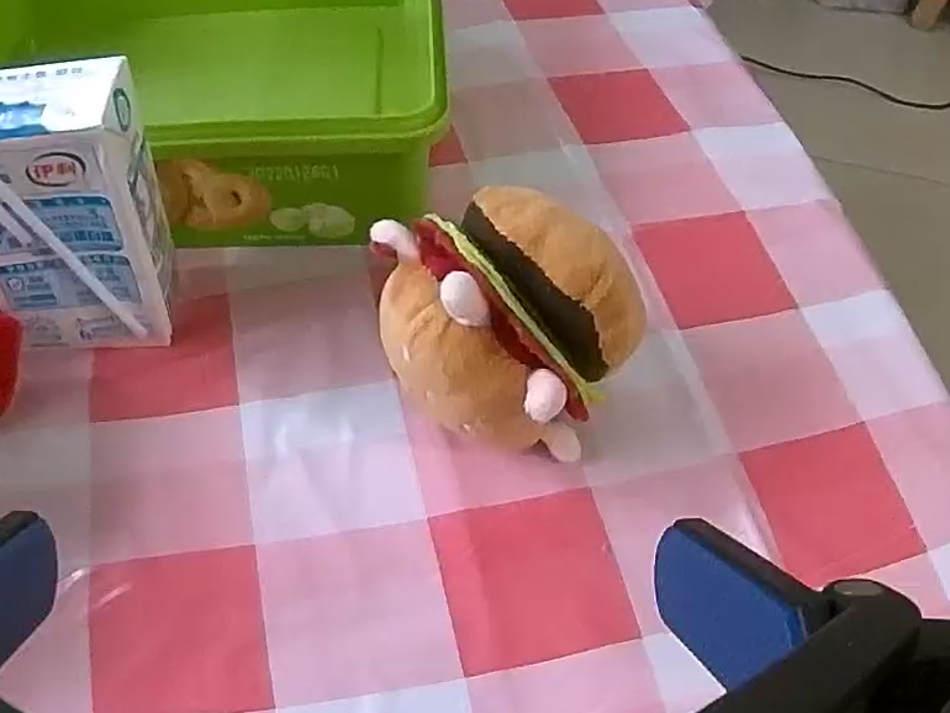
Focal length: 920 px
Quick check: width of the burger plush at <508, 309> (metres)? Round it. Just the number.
0.07

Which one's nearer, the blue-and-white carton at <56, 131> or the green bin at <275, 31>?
blue-and-white carton

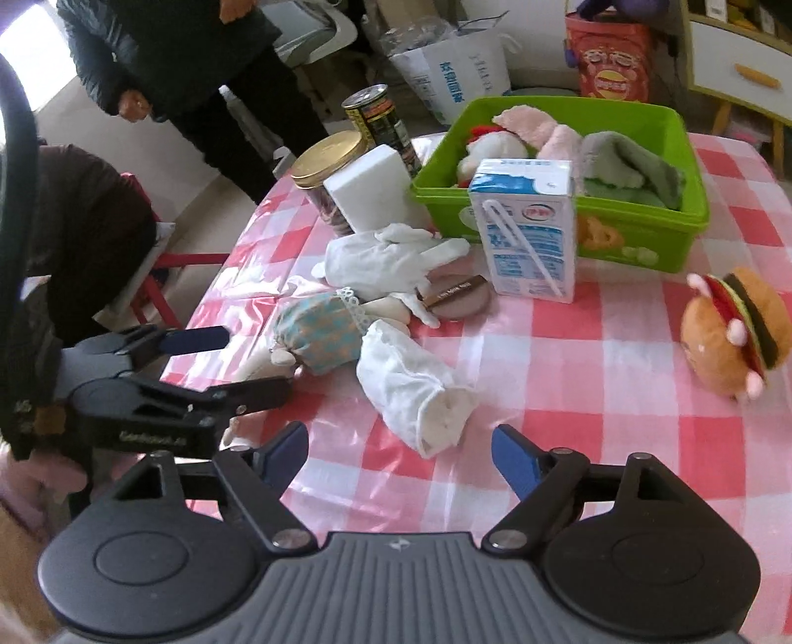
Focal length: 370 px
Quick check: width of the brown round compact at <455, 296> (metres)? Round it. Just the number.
0.05

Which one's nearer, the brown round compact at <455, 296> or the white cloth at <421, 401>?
white cloth

